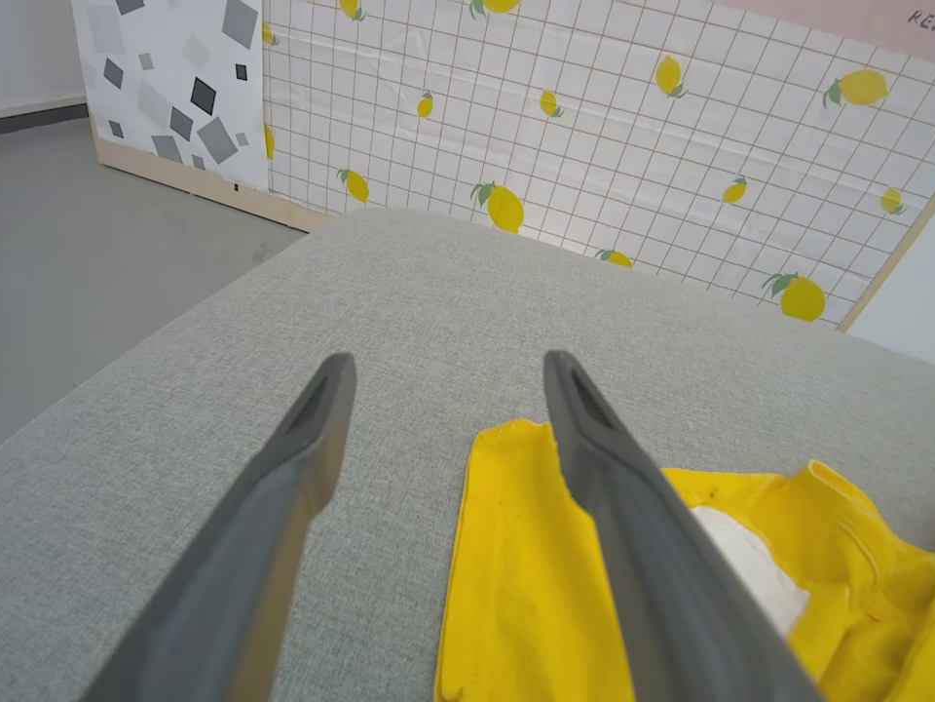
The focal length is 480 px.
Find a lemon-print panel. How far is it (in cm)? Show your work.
Pixel: (636, 146)
Endpoints: (265, 50), (931, 196)
Size in the image = √((931 − 265)² + (196 − 50)²) = 682 px
Real size ≈ 120.8 cm
Distance from the camera = focal length × real size / size in the image = 480 × 120.8 / 682 = 85.0 cm
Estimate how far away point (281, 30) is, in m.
0.916
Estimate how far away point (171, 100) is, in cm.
106.5
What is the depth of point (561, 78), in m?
0.811
